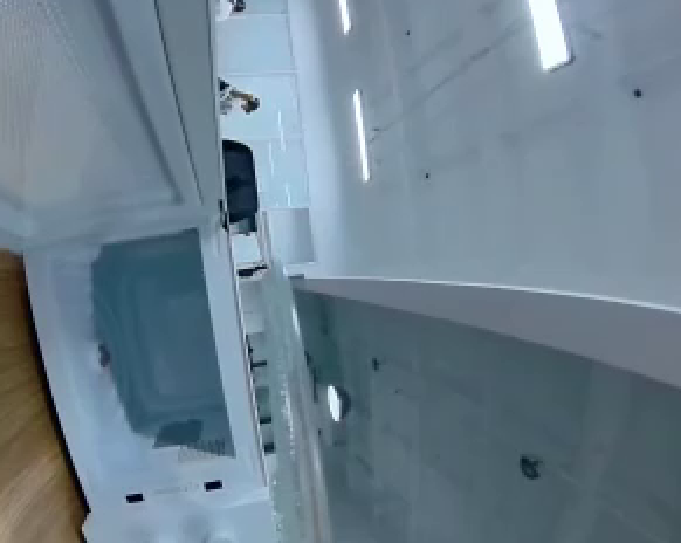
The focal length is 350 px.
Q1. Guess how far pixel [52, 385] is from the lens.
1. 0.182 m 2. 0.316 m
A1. 2

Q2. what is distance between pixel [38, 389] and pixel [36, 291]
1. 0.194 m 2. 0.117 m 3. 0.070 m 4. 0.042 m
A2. 2

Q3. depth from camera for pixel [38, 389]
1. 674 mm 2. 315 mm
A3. 2

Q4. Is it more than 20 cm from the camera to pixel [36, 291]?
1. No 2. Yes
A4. 2

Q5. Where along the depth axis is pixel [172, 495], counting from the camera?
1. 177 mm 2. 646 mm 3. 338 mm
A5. 3

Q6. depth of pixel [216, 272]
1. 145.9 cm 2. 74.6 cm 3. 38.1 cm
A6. 3

